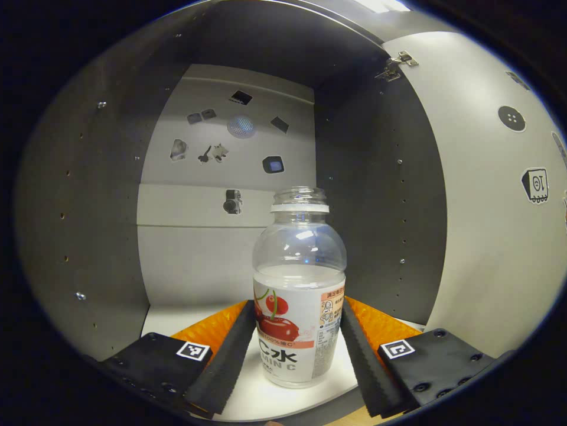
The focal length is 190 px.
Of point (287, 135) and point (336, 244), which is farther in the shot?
point (287, 135)

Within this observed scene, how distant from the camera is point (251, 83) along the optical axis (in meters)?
0.35

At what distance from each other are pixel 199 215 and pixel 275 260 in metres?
0.22

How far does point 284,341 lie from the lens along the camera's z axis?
9.4 centimetres

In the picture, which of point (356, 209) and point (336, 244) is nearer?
point (336, 244)

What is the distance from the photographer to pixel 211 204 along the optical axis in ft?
0.96

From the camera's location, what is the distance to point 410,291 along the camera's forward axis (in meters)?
0.19

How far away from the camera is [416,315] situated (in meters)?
0.17

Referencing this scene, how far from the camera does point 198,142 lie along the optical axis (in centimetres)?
29.5

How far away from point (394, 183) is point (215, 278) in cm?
33.1

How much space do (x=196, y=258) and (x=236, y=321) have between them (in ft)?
0.68

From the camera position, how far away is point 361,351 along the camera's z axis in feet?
0.21

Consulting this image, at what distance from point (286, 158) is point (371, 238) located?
0.784 ft

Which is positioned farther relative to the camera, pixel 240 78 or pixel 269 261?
pixel 240 78

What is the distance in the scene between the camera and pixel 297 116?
40.1 cm

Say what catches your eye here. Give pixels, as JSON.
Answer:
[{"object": "door", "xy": [485, 207]}, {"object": "white shelf", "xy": [248, 390]}, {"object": "clear bottle", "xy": [299, 296]}]

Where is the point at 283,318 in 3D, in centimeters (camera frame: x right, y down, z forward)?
(-0.1, 7.0, 9.6)

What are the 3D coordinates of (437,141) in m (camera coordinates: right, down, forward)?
(0.190, -0.103, 0.161)
